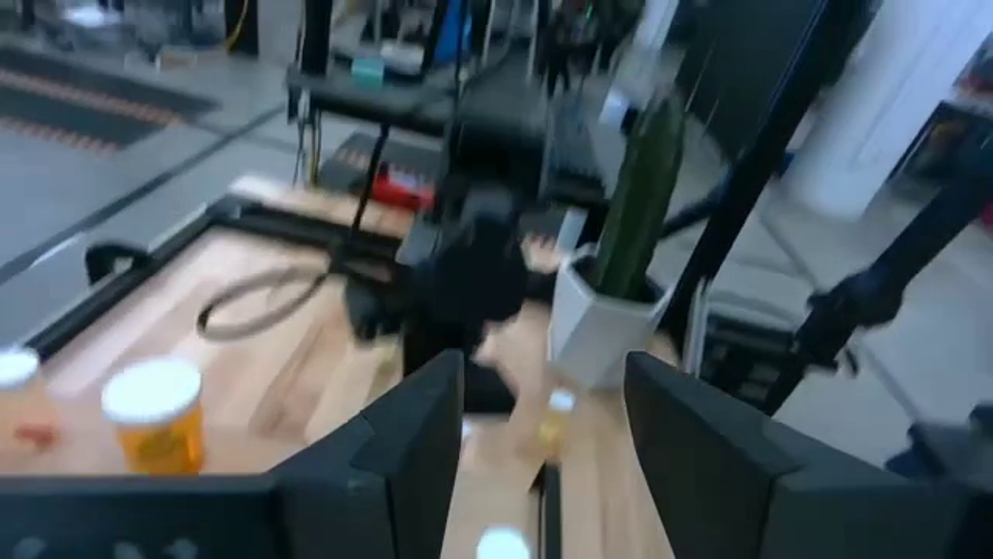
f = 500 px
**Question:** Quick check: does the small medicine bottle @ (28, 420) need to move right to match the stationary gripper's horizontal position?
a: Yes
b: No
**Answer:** a

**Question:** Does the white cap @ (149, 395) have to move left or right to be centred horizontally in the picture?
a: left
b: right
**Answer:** b

